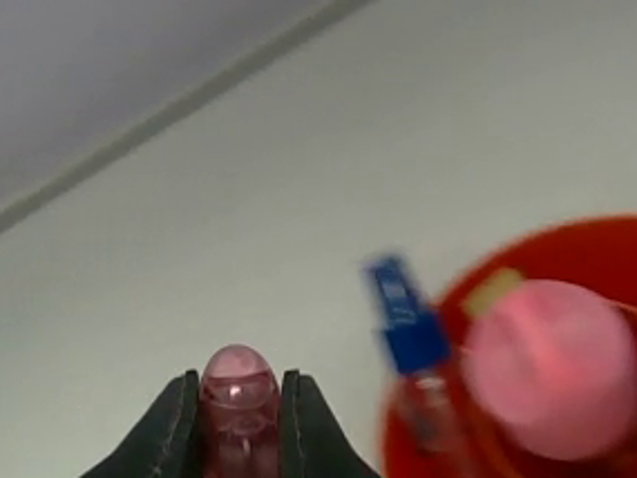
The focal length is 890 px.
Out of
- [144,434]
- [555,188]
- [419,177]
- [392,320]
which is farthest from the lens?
[419,177]

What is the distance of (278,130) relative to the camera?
1.764ft

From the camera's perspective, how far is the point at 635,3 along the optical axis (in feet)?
1.512

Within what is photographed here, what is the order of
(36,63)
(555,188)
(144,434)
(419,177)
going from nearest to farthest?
(144,434), (555,188), (419,177), (36,63)

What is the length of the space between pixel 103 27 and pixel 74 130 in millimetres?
86

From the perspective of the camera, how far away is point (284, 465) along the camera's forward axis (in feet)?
0.339

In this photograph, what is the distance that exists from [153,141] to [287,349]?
205 mm

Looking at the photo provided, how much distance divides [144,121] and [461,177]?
253mm

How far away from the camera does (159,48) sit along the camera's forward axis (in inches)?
23.12

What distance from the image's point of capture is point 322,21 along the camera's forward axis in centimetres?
57.2

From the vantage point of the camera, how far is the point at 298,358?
1.474 ft

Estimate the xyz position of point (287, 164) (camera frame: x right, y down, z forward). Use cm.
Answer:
(-1.9, -4.3, 52.1)

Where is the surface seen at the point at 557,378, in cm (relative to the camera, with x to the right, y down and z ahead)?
(5.8, 3.4, 21.8)

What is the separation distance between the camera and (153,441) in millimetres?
111

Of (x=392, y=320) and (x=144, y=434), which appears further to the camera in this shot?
(x=392, y=320)

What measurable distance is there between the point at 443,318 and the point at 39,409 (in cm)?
30.4

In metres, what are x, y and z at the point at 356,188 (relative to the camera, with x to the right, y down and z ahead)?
(0.020, -0.027, 0.487)

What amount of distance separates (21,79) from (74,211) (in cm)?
9.3

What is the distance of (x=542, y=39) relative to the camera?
1.567ft

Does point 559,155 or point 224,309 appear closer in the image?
point 559,155

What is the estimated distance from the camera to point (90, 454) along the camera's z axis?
483mm

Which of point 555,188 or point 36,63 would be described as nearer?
point 555,188

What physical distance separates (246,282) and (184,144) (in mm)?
128
